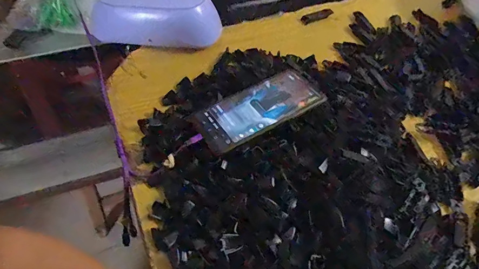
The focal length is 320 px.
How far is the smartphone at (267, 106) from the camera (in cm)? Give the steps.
Opposite edges: (203, 137), (311, 83)
Actual span parallel to the image plane: about 15.5 cm
Span in the image = sqrt((311 - 203)^2 + (137 - 83)^2) = 121 px
Depth = focal length * actual span / span in the image = 320 * 15.5 / 121 = 41.0 cm
